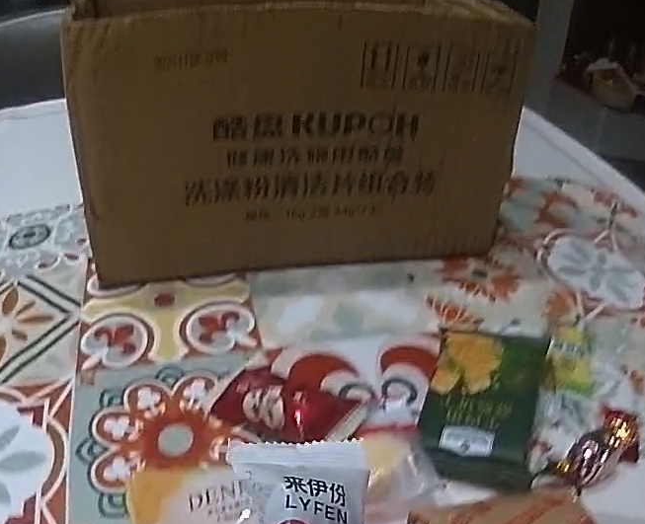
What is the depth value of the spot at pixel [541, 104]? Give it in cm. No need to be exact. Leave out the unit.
263
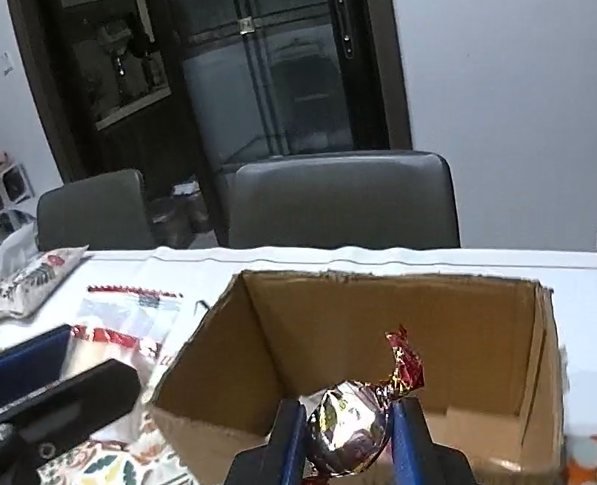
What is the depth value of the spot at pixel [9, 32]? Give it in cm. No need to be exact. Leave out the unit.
159
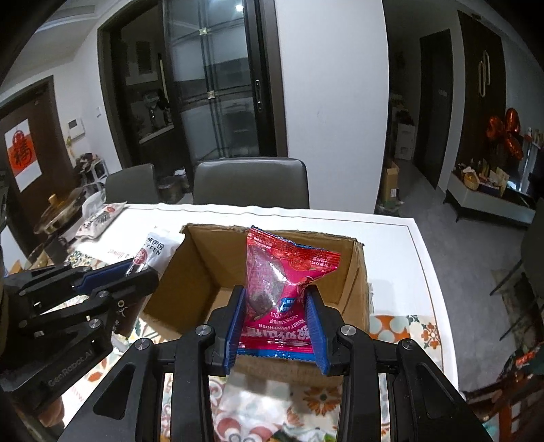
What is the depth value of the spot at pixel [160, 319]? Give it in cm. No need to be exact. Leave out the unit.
22
